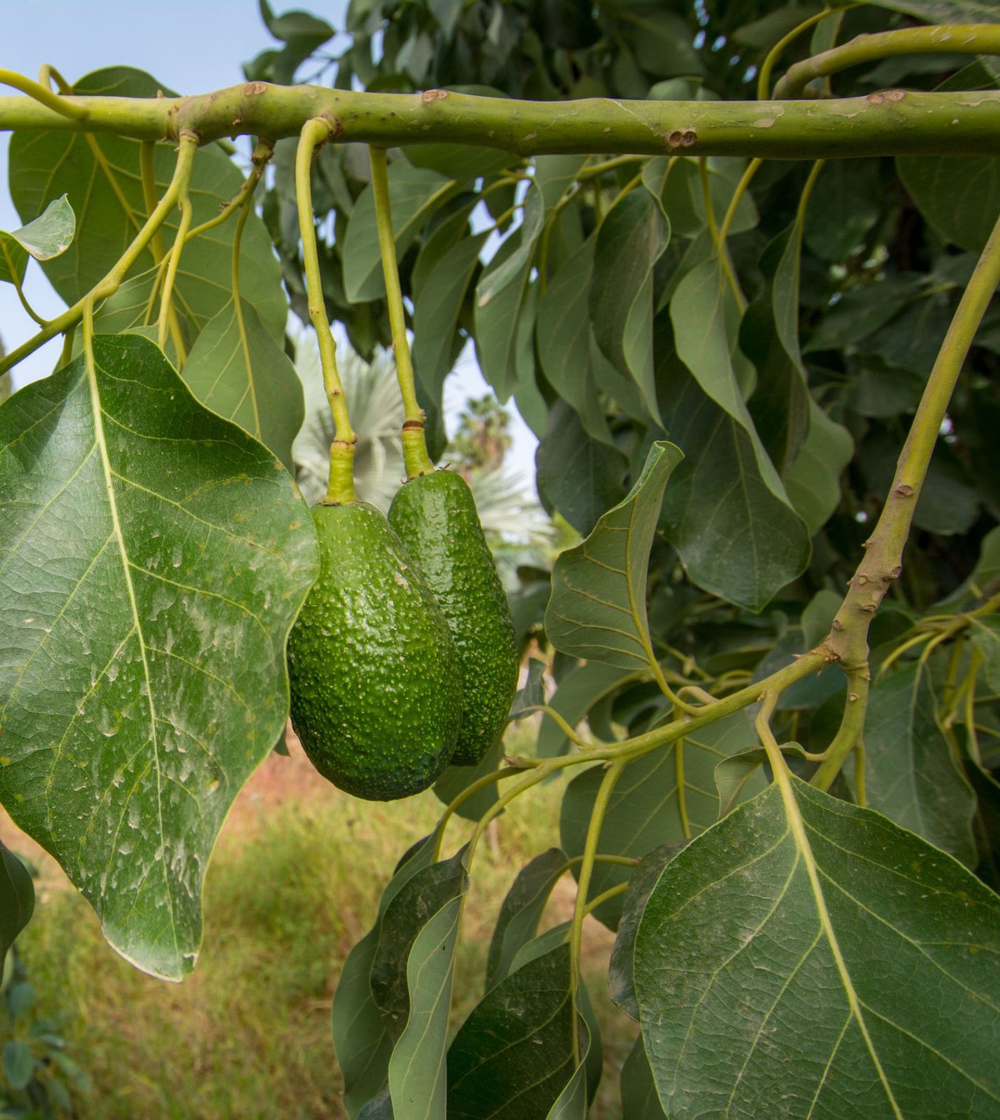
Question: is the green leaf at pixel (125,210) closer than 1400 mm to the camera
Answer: Yes.

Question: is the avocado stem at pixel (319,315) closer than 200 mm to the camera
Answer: No.

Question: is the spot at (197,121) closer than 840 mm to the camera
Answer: Yes.

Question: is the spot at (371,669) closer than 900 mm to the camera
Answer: Yes.

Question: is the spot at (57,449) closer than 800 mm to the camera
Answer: Yes.

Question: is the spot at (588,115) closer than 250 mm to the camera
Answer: No.

